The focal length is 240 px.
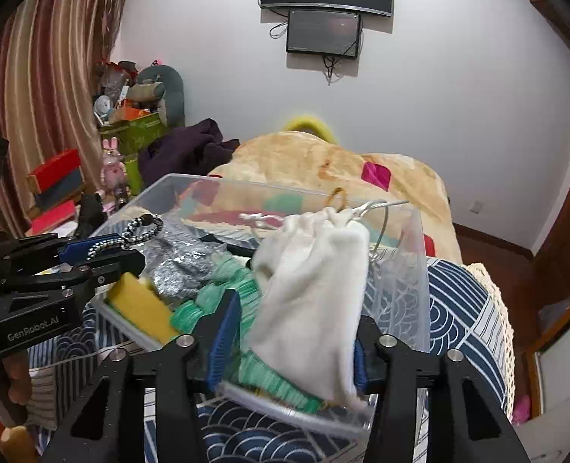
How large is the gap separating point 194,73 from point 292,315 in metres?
1.756

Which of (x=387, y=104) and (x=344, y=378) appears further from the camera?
(x=387, y=104)

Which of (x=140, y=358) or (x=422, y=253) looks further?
(x=422, y=253)

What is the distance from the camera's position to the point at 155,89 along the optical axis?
1.208 meters

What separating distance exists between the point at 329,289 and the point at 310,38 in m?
1.384

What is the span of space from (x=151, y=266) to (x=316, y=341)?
0.457 feet

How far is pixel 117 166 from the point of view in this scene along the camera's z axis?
814 mm

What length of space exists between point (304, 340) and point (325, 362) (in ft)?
0.042

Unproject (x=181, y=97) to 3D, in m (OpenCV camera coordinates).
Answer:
(-0.715, -0.944, 1.339)

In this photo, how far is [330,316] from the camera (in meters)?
0.082

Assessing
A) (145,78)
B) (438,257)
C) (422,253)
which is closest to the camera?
(422,253)

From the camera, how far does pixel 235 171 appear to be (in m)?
0.616

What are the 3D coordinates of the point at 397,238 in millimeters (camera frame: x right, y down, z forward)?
(97, 5, 187)

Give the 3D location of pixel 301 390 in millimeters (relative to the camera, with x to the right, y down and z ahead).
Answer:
(7, 65, 81)

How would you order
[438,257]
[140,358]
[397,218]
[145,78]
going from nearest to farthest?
[140,358] → [397,218] → [438,257] → [145,78]

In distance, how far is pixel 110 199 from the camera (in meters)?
0.822

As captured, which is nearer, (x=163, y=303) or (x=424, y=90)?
(x=163, y=303)

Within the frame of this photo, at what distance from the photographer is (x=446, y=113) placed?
101.6 cm

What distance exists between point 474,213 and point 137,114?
2.397 meters

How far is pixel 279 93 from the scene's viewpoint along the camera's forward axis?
4.171 feet

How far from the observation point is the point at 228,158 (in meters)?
0.664

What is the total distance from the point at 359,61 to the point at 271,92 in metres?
0.566

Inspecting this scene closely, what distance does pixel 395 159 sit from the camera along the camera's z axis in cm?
65.2
